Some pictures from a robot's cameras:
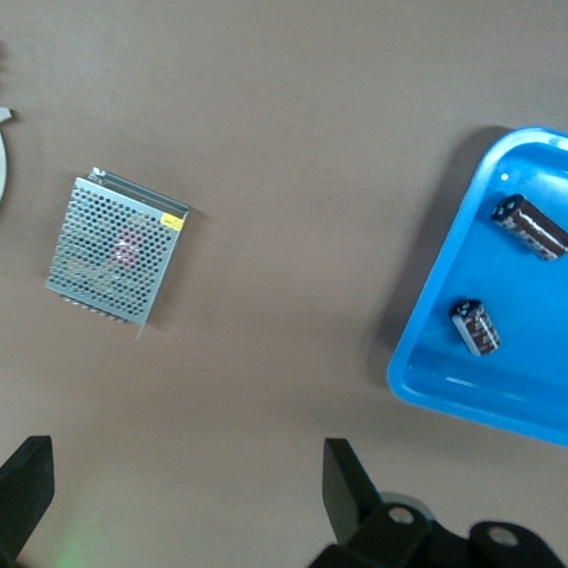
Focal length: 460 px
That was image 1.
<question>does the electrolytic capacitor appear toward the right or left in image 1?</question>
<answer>Right</answer>
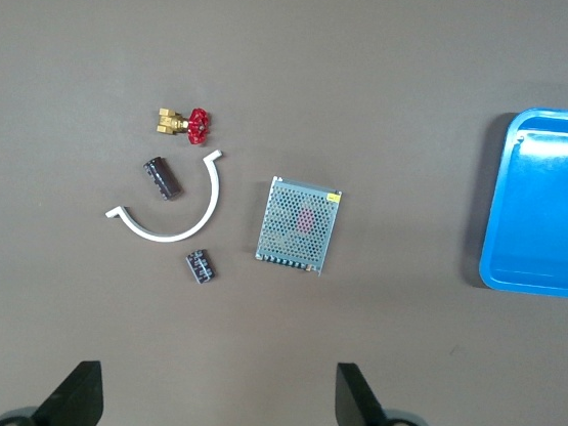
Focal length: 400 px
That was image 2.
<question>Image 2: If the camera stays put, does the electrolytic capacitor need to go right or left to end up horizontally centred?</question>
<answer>Right</answer>
